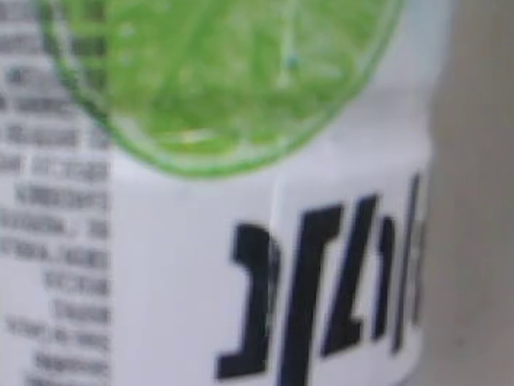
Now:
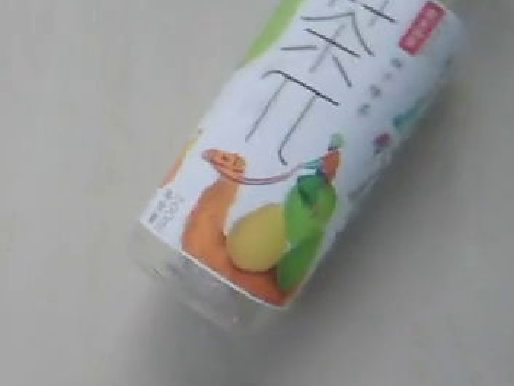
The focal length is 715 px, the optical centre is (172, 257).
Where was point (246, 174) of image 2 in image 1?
out of view
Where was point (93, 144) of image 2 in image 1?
out of view
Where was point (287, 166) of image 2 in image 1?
out of view
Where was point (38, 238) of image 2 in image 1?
out of view
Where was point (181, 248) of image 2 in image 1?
out of view
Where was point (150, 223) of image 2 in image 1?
out of view
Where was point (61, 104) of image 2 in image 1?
out of view
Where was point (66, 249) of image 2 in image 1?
out of view
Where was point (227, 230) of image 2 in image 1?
out of view
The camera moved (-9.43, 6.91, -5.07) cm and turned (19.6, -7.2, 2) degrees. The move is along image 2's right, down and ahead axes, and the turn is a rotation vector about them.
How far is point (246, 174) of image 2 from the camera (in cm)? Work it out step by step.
Match in image 1: out of view, so can't triangulate
Estimated depth ≈ 23.4 cm
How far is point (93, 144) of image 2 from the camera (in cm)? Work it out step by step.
Match in image 1: out of view, so can't triangulate
Estimated depth ≈ 32.4 cm
